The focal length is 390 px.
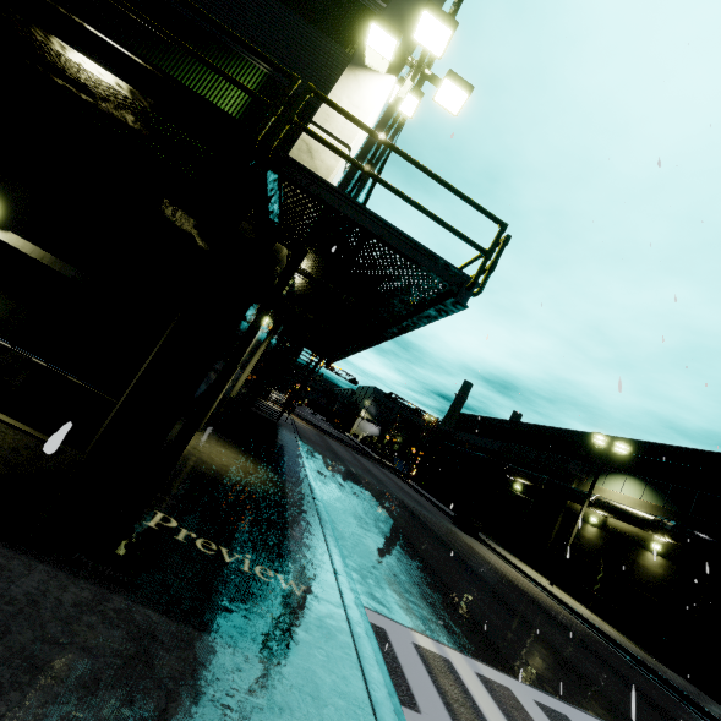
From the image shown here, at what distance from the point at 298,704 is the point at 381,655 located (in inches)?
101

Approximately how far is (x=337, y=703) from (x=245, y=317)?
594 cm

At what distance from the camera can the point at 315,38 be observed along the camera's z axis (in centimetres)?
822

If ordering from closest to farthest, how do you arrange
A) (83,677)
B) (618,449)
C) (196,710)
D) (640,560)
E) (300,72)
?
(83,677) < (196,710) < (300,72) < (640,560) < (618,449)

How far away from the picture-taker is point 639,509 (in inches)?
875

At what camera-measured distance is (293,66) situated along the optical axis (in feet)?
26.5

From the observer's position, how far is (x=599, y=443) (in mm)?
28405

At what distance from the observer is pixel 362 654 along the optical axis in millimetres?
5281

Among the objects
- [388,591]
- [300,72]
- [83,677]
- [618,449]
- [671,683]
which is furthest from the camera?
[618,449]

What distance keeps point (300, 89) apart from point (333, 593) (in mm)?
9661

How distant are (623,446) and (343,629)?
990 inches

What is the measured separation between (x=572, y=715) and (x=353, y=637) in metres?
5.79

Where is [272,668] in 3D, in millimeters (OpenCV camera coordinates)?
(-913, 3219, 4144)

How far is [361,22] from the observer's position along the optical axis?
8.45 meters

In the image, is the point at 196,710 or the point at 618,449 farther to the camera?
the point at 618,449

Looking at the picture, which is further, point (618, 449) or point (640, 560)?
point (618, 449)

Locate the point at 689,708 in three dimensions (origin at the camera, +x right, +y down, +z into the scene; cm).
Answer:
(1159, 1222, 1361)

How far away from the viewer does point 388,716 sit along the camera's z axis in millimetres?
4348

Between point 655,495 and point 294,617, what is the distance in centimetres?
2622

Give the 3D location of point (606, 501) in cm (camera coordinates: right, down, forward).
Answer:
(1536, 878, 2413)

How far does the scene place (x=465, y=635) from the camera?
8.86m

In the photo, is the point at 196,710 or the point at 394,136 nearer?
the point at 196,710

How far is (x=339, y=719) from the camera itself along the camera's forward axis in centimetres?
396
